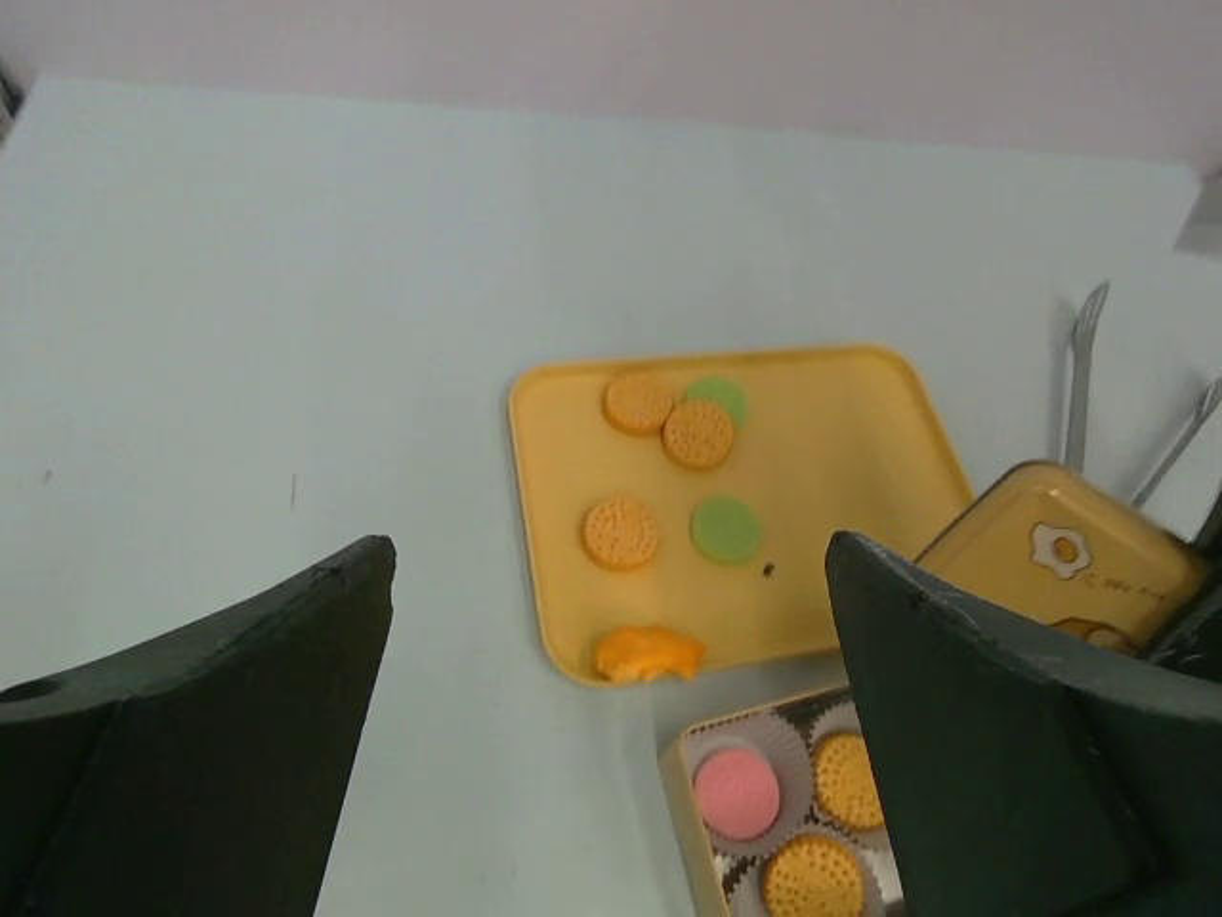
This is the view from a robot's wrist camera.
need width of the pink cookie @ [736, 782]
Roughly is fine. 4 centimeters.
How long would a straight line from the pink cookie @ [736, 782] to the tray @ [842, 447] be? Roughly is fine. 24 centimeters.
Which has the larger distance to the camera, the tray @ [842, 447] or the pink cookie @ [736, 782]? The tray.
